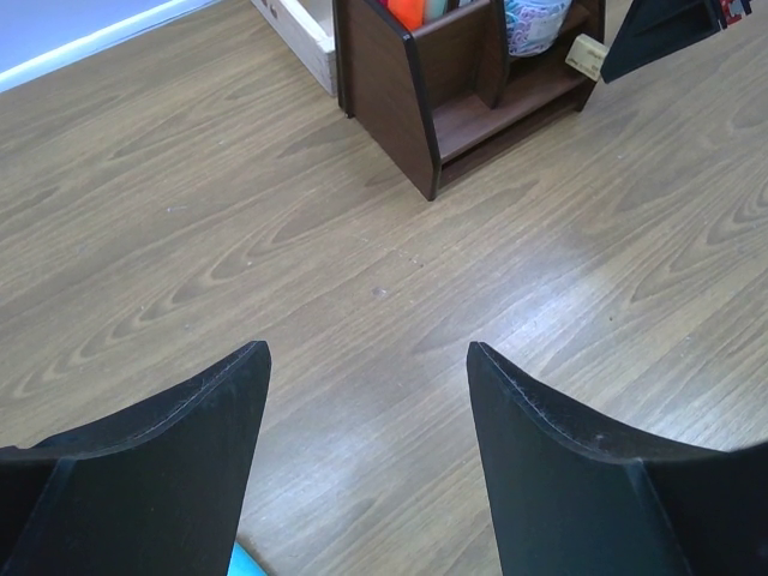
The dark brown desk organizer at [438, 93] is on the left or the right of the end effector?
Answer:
Right.
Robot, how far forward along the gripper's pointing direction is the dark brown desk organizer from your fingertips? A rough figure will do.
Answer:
280mm.
